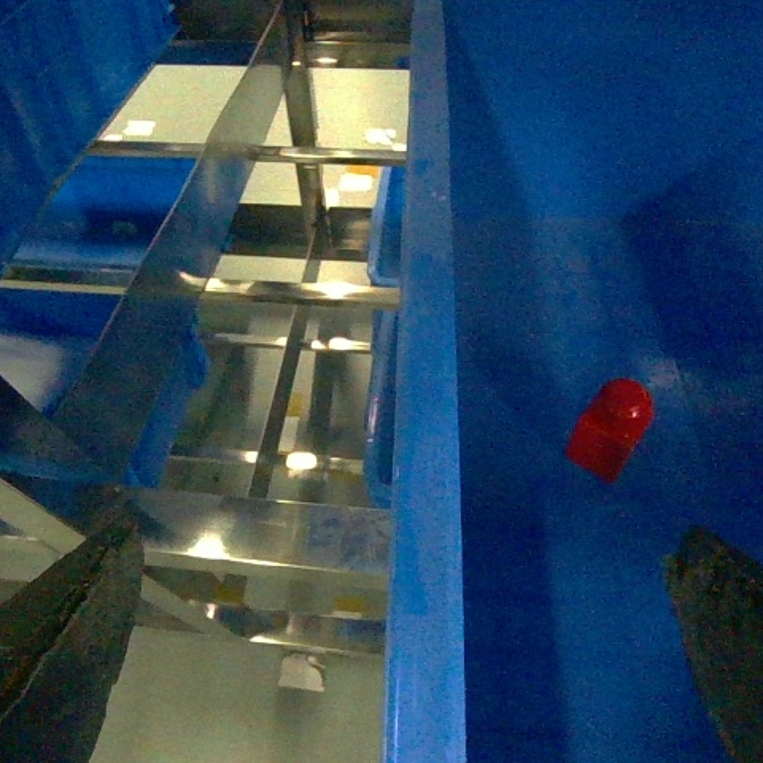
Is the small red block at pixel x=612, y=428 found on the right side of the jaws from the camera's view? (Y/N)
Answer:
Y
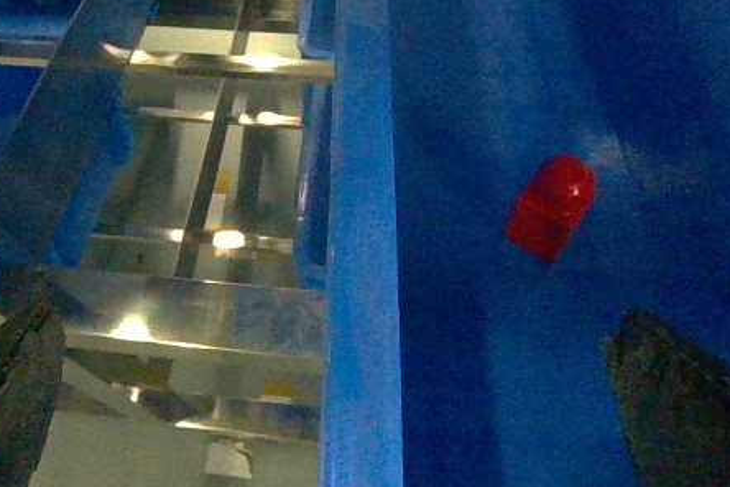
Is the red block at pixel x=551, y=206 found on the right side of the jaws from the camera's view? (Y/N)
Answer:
Y
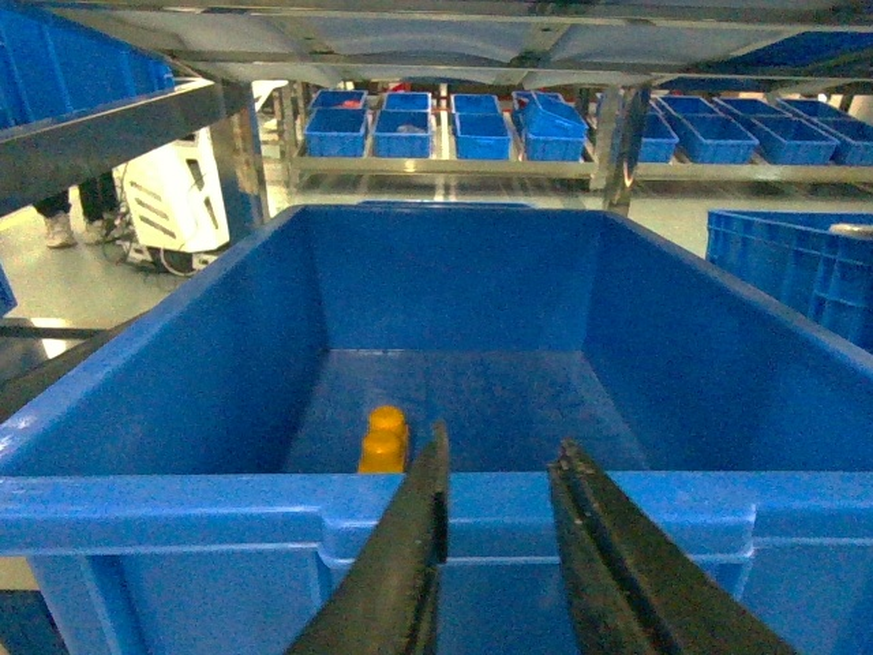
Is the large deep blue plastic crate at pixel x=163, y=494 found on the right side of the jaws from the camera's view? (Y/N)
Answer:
N
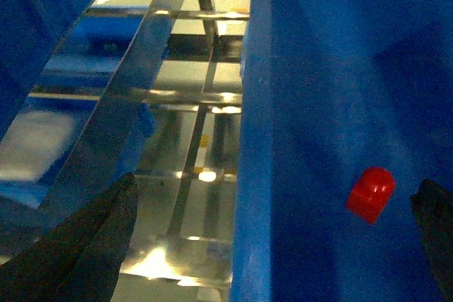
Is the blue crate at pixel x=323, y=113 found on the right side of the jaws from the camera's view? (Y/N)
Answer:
Y
